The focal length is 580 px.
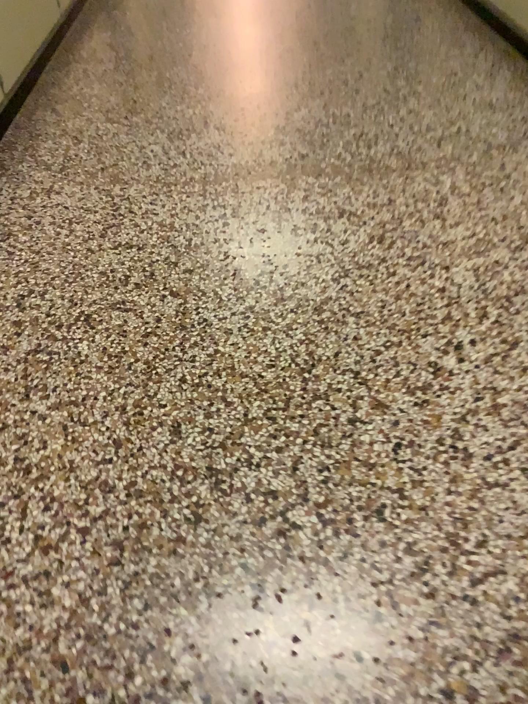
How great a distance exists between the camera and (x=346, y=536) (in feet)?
4.06

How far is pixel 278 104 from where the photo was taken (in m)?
2.97

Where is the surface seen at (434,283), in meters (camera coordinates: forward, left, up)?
(1.85, -0.54, 0.19)

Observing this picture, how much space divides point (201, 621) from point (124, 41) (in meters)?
3.73

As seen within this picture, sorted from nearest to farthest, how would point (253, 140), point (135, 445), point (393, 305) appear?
point (135, 445), point (393, 305), point (253, 140)

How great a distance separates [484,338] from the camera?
1651 millimetres

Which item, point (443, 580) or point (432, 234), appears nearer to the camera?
point (443, 580)

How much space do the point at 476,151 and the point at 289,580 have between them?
2.04 m

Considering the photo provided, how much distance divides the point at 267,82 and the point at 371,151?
999mm

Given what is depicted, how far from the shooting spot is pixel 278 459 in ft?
4.55

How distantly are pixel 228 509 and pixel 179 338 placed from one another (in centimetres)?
58

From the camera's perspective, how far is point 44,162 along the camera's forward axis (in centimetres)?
257

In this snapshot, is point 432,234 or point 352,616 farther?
point 432,234

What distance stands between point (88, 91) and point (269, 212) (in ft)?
5.39

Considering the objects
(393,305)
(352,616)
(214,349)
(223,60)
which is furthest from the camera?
(223,60)

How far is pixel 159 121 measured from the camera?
113 inches

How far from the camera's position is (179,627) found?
112 cm

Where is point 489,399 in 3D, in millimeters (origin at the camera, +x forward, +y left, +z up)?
(1494, -581, -139)

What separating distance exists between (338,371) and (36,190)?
61.3 inches

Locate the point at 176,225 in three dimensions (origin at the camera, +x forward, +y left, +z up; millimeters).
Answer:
(2145, 320, 438)

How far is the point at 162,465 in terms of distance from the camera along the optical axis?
139 cm

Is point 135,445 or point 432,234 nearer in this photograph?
point 135,445

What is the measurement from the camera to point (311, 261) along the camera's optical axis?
1.96 metres
